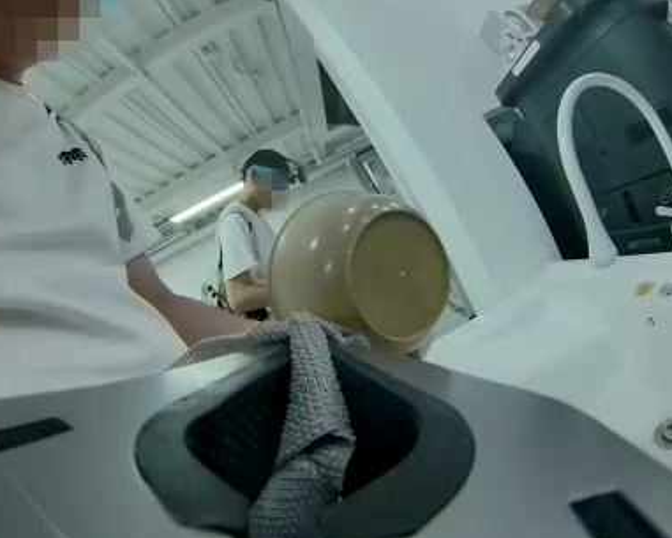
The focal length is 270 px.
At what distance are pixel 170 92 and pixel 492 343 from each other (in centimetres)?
244.0

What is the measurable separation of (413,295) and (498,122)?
1206 mm

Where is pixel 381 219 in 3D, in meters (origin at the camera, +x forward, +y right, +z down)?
(0.125, 0.022, -0.023)

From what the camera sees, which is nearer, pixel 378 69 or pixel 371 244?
pixel 371 244

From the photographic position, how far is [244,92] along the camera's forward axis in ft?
6.50

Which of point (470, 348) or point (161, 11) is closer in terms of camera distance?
point (470, 348)

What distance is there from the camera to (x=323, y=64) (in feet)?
5.55

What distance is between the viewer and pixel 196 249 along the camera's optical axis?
3222 mm

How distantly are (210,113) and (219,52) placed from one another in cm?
70.6

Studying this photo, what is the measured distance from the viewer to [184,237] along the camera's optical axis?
10.531ft

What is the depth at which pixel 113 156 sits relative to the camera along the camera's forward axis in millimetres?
1871

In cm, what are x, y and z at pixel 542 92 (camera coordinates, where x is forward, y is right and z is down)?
(53.5, 58.7, -45.0)

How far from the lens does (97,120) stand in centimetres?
140.4

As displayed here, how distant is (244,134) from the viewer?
8.637 feet

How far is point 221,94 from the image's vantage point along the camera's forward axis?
73.39 inches

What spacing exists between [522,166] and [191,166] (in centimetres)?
316.3

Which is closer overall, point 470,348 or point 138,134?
point 470,348

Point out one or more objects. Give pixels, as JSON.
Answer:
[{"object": "grey cloth", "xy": [300, 443]}]
